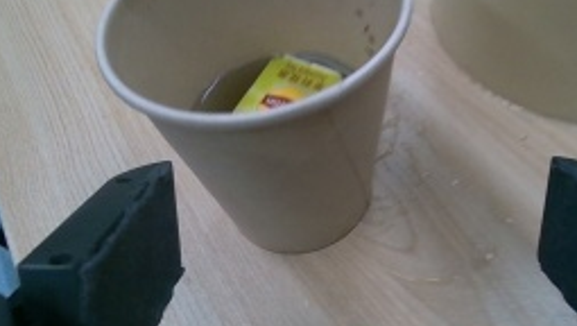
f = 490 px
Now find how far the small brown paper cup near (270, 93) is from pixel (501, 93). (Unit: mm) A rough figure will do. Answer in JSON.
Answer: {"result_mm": 94}
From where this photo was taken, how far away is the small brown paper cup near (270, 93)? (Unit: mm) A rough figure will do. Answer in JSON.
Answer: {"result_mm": 160}
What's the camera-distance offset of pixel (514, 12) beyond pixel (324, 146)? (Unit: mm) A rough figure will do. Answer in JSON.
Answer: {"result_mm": 47}
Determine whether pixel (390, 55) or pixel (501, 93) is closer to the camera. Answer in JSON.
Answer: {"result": "pixel (390, 55)"}
